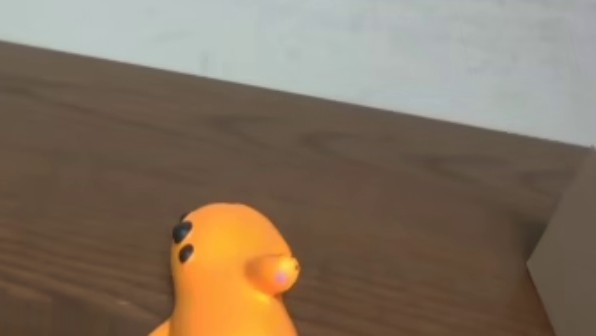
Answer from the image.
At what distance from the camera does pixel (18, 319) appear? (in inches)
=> The camera is 11.4 inches from pixel (18, 319).
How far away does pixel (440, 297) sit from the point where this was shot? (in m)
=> It's about 0.388 meters away.
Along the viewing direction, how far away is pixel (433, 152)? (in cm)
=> About 56.8 centimeters.
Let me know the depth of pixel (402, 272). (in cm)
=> About 40.1 centimeters.
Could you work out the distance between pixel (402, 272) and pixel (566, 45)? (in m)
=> Close to 0.337 meters.
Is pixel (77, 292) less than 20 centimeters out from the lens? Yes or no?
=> No.
